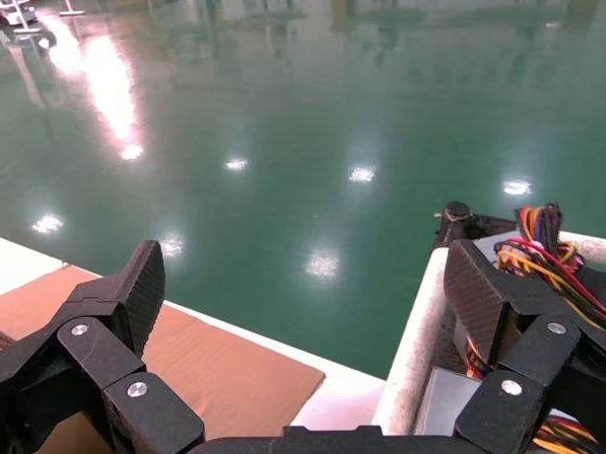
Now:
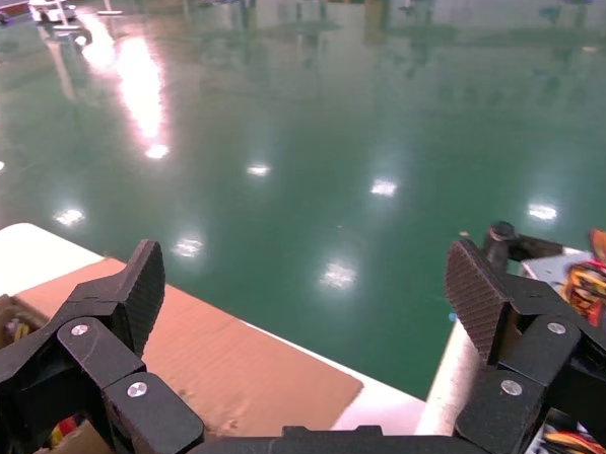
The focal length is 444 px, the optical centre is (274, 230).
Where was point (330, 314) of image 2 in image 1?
[311, 304]
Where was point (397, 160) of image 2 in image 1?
[371, 146]
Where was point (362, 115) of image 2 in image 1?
[334, 102]
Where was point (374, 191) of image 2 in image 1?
[349, 178]
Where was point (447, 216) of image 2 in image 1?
[421, 198]
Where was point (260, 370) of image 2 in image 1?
[220, 369]
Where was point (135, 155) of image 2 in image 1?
[107, 157]
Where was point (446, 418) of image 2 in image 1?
[401, 403]
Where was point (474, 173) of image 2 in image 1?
[446, 154]
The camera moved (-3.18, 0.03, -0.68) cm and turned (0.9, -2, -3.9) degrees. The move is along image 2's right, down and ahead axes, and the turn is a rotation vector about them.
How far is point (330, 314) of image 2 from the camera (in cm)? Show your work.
Same point in image 1: (311, 304)
Lens distortion: small
Without the rotation = (311, 304) rotated by (-0.9, 2, 3.9) degrees = (321, 314)
Disparity in x = 321 - 330 = -9 px, too small to triangulate
Estimated depth ~ 163.1 cm
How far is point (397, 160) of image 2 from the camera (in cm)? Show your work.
Same point in image 1: (371, 146)
Lens distortion: small
Without the rotation = (371, 146) rotated by (-0.9, 2, 3.9) degrees = (392, 160)
Disparity in x = 392 - 397 = -5 px, too small to triangulate
Estimated depth ~ 245.4 cm
